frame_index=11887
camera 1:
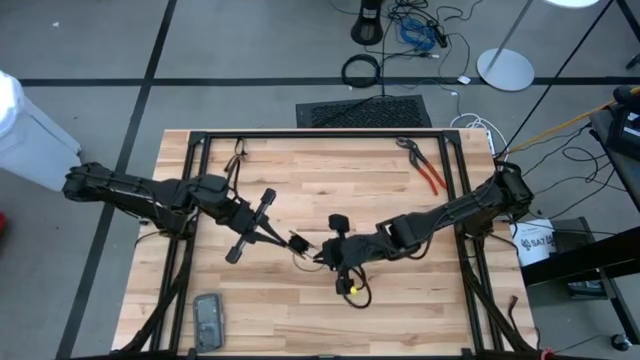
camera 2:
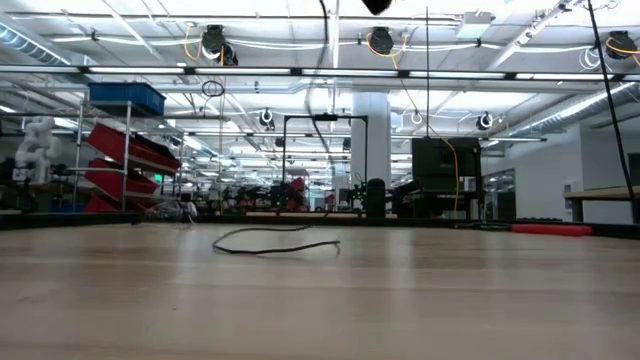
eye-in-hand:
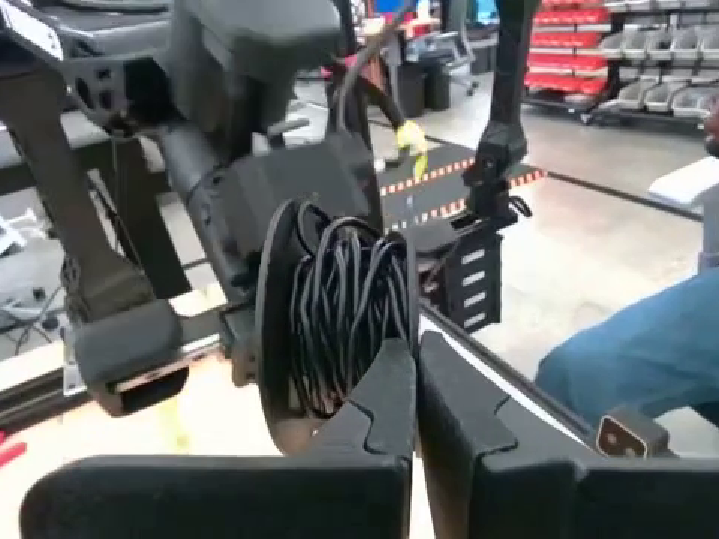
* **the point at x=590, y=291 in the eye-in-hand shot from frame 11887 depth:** 1916 mm
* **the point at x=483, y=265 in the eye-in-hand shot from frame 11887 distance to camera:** 849 mm
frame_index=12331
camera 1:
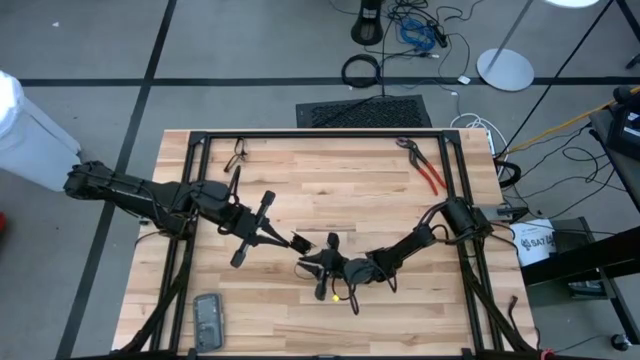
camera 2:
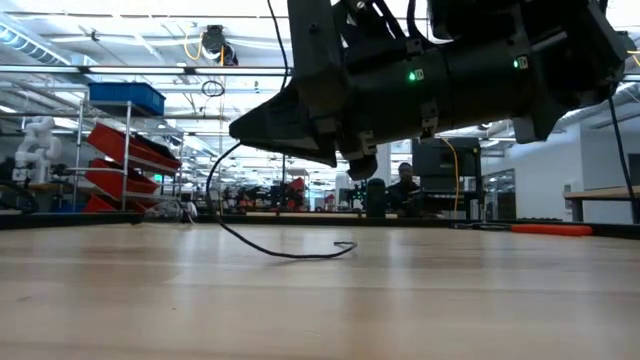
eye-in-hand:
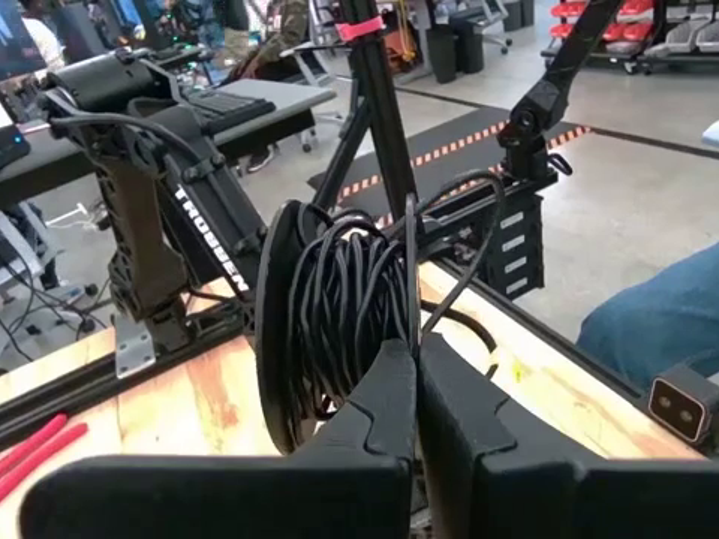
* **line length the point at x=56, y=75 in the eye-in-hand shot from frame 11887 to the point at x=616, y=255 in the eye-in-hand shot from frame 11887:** 2196 mm
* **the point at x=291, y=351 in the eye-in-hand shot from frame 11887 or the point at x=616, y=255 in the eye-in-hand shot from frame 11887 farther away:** the point at x=616, y=255 in the eye-in-hand shot from frame 11887
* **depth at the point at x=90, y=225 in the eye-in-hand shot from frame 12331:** 3588 mm
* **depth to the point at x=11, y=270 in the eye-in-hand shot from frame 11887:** 2928 mm
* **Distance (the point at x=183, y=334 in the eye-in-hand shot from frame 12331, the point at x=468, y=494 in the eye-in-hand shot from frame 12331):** 638 mm
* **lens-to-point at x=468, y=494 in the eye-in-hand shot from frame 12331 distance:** 64 mm
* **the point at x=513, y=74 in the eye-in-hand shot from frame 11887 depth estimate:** 715 mm
